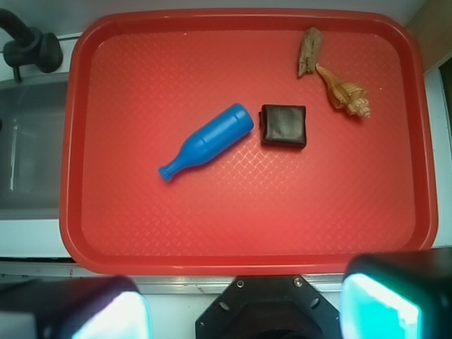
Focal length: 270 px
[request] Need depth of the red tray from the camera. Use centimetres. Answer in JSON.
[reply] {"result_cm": 30.0}
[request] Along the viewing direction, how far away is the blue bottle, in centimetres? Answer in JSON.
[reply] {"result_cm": 28.7}
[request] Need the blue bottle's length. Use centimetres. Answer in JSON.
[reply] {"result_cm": 11.6}
